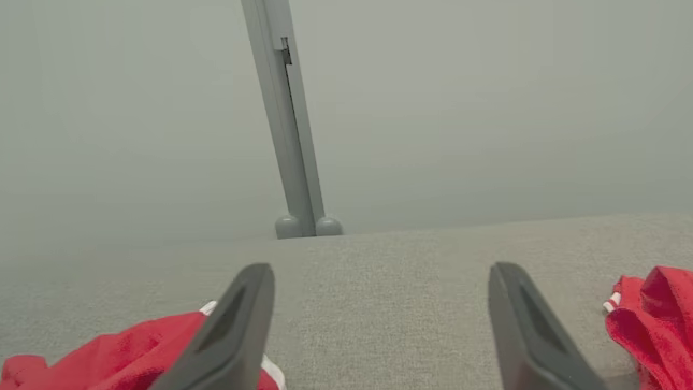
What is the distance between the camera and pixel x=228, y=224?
853 mm
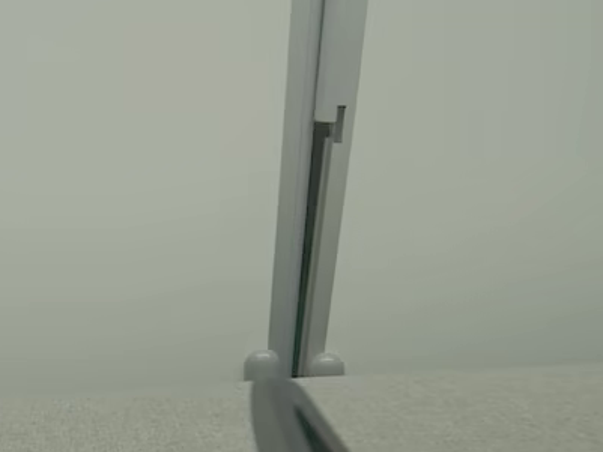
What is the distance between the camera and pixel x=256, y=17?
733 mm
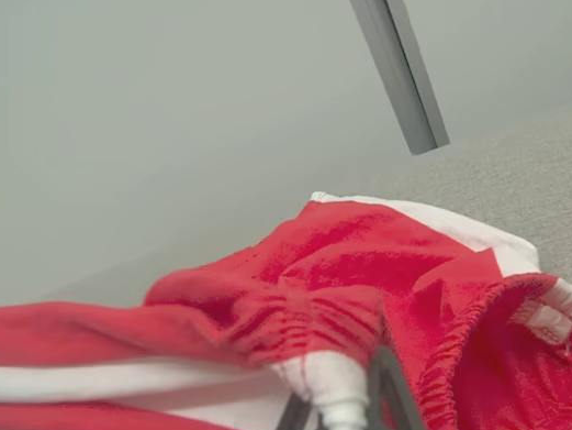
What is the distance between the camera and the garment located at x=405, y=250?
258 mm
